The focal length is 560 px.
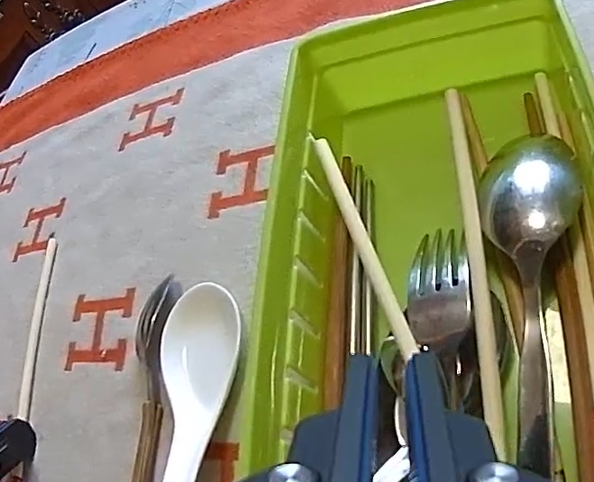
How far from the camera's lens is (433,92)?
0.246m

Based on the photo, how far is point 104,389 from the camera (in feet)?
0.828

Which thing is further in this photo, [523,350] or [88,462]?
[88,462]

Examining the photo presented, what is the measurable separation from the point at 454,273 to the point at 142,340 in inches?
5.97

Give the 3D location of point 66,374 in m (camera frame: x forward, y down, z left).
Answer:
(0.270, 0.070, 0.124)

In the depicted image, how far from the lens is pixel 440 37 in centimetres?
22.7

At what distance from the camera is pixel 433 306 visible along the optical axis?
173 mm

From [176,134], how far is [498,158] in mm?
205

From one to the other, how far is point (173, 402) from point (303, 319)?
0.237ft

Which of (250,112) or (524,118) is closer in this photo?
(524,118)

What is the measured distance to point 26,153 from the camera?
0.429 metres

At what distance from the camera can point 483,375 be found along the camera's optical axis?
0.516 ft

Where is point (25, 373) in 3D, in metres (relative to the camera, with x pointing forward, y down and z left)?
(0.287, 0.076, 0.160)

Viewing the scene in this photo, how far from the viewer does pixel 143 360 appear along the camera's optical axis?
0.247 metres

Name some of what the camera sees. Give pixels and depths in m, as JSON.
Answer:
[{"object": "green tray", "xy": [294, 166], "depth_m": 0.212}]

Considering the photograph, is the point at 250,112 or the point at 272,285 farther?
the point at 250,112

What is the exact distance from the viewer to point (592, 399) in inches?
5.74

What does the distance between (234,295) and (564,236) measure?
0.140 m
